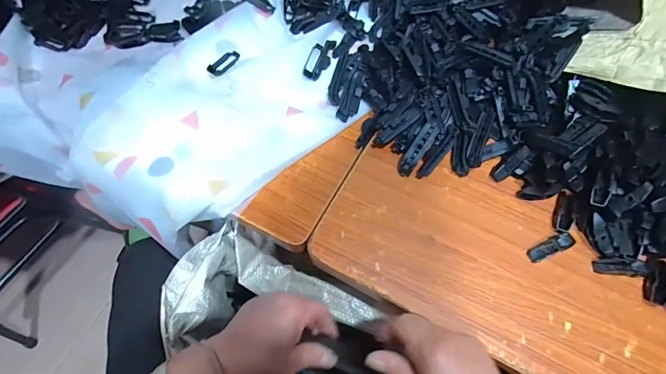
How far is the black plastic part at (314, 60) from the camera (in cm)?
52.3
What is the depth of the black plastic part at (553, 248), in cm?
40.0
